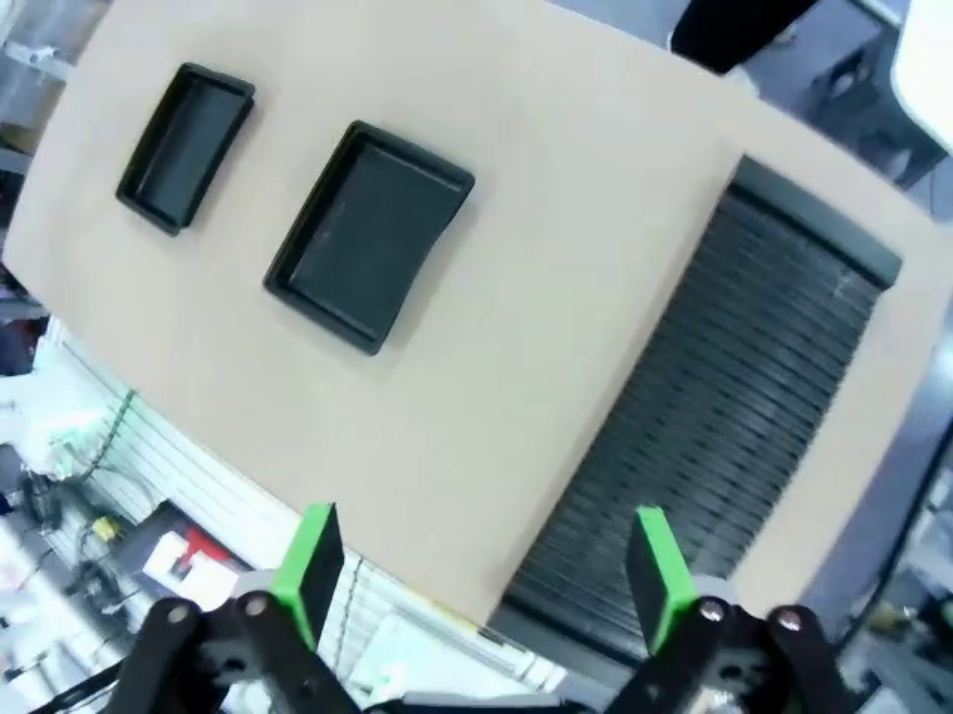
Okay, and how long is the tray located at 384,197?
around 18.7 cm
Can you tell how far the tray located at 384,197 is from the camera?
around 49.0 cm
